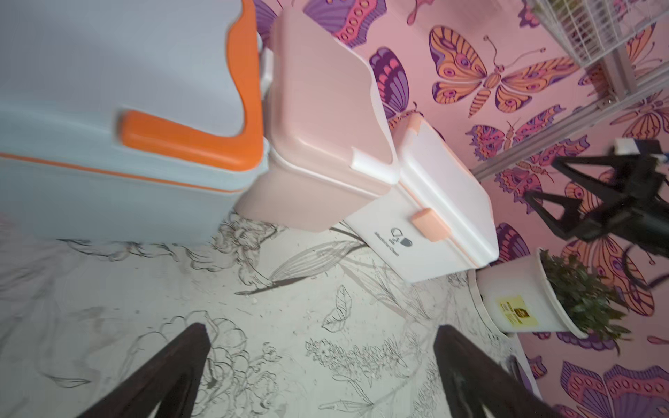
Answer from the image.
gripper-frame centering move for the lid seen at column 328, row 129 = 0.5 cm right, 4.8 cm up
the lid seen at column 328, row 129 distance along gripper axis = 16.2 cm
